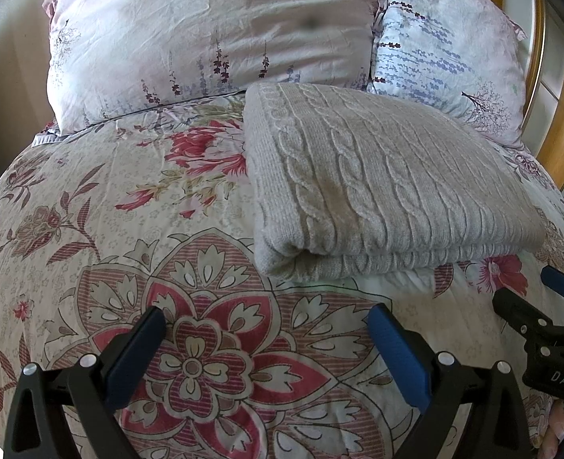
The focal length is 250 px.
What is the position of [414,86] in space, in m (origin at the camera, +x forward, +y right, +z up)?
(0.286, 0.205, 0.220)

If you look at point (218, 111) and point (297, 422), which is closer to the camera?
point (297, 422)

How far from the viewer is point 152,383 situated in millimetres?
85

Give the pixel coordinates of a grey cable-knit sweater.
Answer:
(380,180)

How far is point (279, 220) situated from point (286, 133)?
58 millimetres

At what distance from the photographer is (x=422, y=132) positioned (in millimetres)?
154

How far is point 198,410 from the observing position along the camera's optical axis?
3.13 inches

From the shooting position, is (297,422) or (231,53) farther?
(231,53)

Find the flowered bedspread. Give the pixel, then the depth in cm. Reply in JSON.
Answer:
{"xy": [109, 228], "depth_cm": 14.6}

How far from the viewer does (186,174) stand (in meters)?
0.183

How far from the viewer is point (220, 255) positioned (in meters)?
0.132

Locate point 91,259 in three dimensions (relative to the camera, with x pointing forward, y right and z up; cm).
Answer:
(12.8, -12.9, -1.9)

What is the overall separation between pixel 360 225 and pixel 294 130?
0.065 metres

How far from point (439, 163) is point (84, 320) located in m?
0.244

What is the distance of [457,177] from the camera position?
0.424 ft

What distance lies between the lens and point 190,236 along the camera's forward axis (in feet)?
0.464

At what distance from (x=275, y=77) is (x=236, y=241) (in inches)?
10.31

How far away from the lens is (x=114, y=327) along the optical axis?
10.1 centimetres

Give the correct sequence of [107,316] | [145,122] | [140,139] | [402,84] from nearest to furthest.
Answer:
[107,316], [140,139], [145,122], [402,84]
